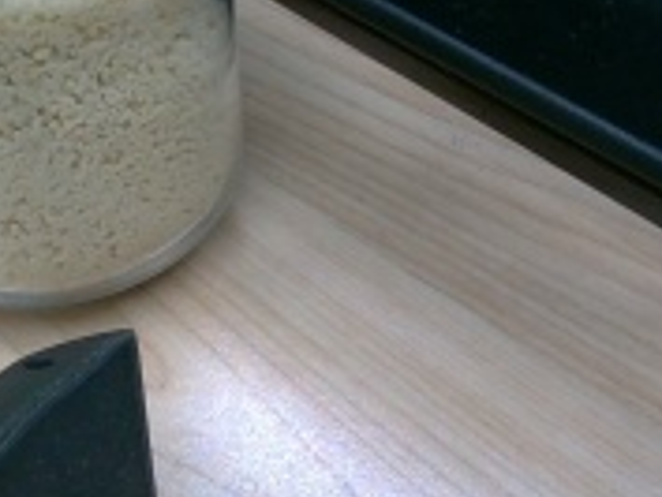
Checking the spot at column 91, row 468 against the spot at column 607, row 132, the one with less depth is the spot at column 91, row 468.
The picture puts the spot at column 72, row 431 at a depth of 6.9 cm.
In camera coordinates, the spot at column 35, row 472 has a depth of 6.4 cm.
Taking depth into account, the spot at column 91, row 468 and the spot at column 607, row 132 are 12.0 cm apart.
